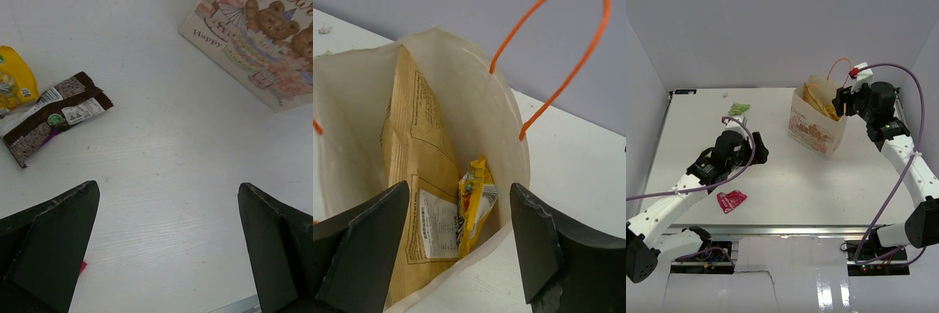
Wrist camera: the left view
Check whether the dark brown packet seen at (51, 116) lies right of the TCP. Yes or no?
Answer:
No
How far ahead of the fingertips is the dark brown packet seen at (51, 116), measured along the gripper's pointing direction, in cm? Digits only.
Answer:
12.7
